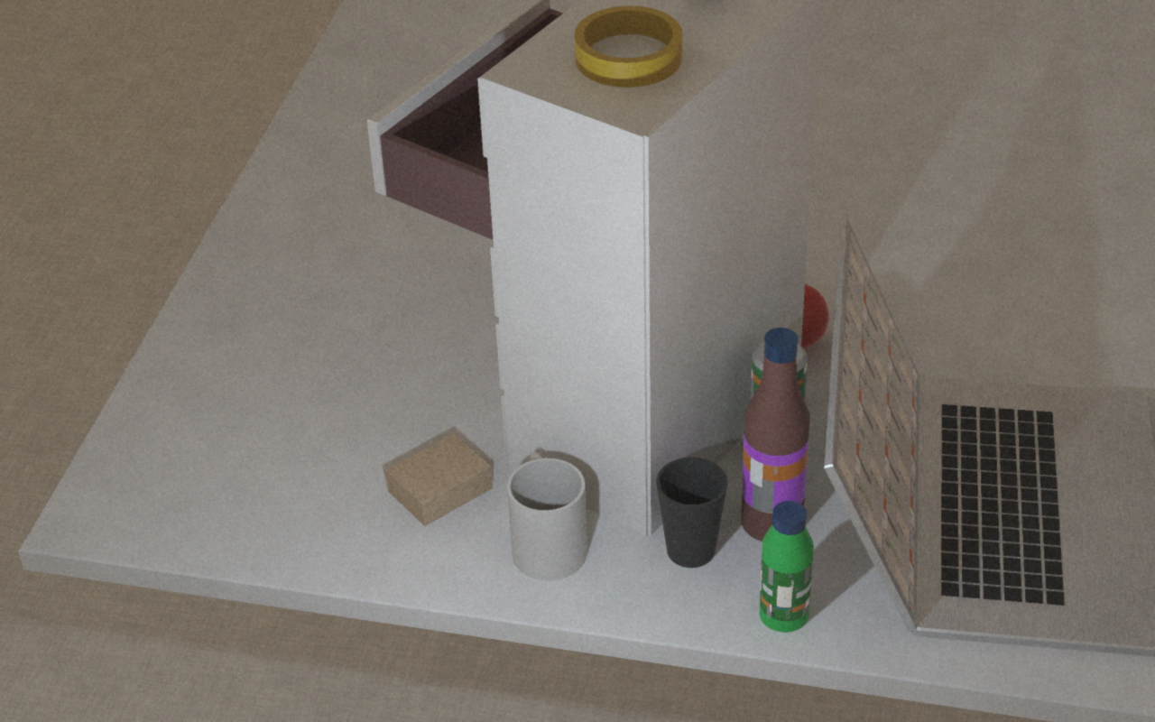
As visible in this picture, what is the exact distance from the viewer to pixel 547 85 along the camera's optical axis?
1.670 m

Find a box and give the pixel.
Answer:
(439,479)

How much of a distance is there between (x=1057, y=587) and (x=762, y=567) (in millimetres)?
280

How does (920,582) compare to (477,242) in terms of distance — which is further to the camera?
(477,242)

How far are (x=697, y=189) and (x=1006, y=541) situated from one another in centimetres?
46.5

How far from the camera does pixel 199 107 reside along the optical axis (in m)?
3.625

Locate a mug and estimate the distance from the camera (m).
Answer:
(549, 532), 1.827 m

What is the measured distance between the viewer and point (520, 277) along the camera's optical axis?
1801 mm

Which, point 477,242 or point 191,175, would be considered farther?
point 191,175

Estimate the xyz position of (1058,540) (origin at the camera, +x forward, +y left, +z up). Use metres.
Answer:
(1.872, -0.454, -0.169)

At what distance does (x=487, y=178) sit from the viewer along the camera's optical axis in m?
1.767

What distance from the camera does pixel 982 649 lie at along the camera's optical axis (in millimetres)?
1790

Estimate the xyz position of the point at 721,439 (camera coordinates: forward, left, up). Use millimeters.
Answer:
(1968, -143, -77)

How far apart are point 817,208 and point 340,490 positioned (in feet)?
2.239

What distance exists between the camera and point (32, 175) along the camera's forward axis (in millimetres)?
3477

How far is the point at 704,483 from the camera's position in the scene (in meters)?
1.869

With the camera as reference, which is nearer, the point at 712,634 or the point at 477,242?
the point at 712,634

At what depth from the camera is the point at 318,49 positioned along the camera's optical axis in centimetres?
259.6

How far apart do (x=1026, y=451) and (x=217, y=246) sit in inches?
37.01
